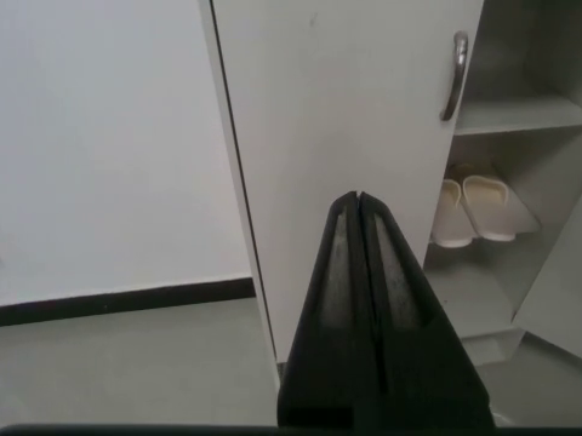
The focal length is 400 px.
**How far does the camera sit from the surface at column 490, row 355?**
Approximately 86.3 centimeters.

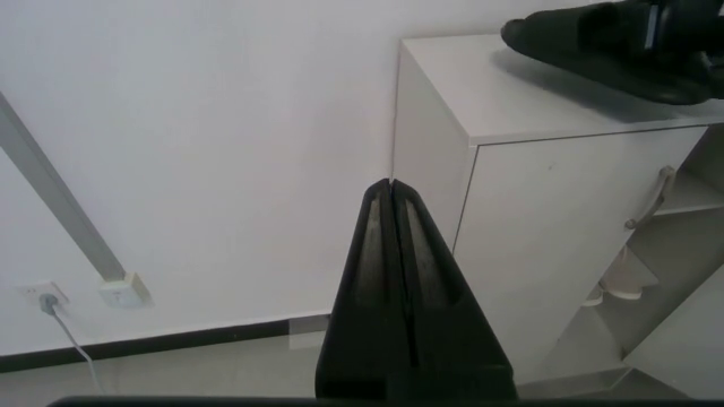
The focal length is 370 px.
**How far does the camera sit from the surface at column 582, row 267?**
Approximately 49.6 centimeters.

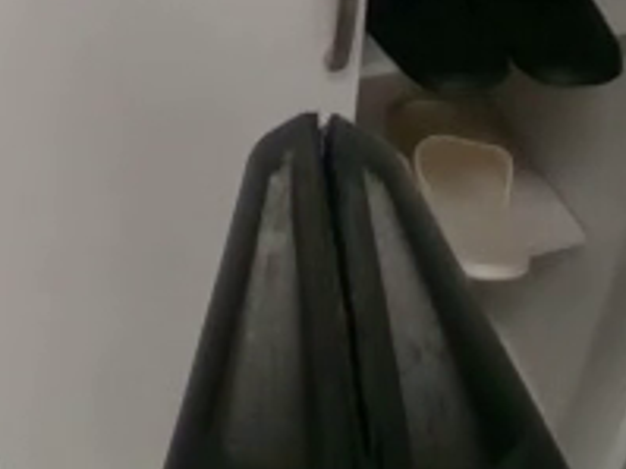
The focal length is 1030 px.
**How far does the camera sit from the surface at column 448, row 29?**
Approximately 66.2 centimeters.

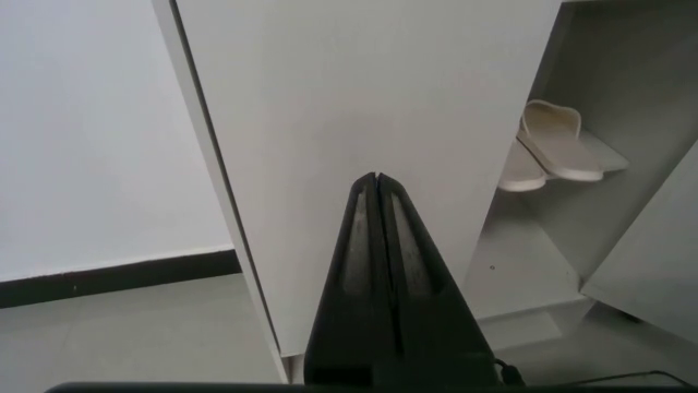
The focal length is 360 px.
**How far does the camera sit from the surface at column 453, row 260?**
Approximately 39.7 centimeters.

